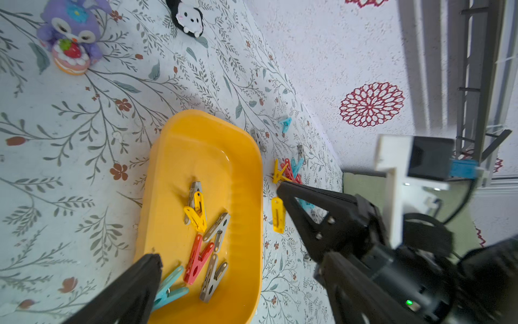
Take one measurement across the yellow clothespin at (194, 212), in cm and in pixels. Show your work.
Actual span ~ 2.8 cm
Endpoints: (185, 214), (205, 211)
Span in the image = sqrt((205 - 185)**2 + (214 - 211)**2) = 20 px
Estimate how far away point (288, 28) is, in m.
0.488
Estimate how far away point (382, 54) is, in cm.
46.9
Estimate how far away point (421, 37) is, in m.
0.420
